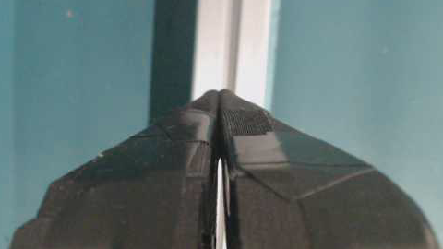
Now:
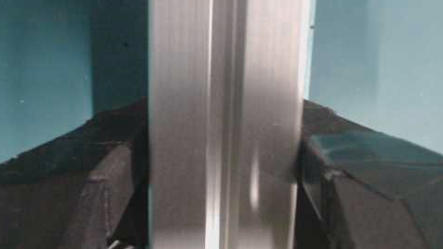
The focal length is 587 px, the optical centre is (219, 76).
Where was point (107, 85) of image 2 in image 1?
[157, 79]
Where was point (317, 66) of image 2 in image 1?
[277, 74]
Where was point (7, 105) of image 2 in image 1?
[99, 89]
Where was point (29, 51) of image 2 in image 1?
[115, 58]
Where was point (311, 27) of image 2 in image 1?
[274, 51]
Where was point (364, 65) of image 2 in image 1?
[304, 73]
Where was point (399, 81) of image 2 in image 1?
[324, 84]
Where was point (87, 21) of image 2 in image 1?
[149, 42]
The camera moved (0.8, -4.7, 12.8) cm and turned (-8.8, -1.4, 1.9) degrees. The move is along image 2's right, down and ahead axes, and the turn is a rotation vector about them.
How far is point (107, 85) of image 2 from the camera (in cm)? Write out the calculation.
Match in image 1: (157, 79)
Lens distortion: small
Without the rotation = (157, 79) rotated by (8.8, 1.4, -1.9) degrees = (170, -10)
Parallax in y = -10 - 85 = -95 px
Pixels from centre = -10 - 76 = -86 px
Depth = (focal length * move down - pixels from centre * move ahead) / parallax = (587 * (-4.7) - (-86) * 12.8) / (-95) = (-2758.9 - (-1100.8)) / (-95) = -1658.1 / (-95) = 17.5 cm
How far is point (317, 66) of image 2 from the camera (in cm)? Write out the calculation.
Match in image 1: (277, 74)
Lens distortion: small
Without the rotation = (277, 74) rotated by (8.8, 1.4, -1.9) degrees = (291, -19)
Parallax in y = -19 - 66 = -85 px
Pixels from centre = -19 - 76 = -95 px
Depth = (focal length * move down - pixels from centre * move ahead) / parallax = (587 * (-4.7) - (-95) * 12.8) / (-85) = (-2758.9 - (-1216)) / (-85) = -1542.9 / (-85) = 18.2 cm
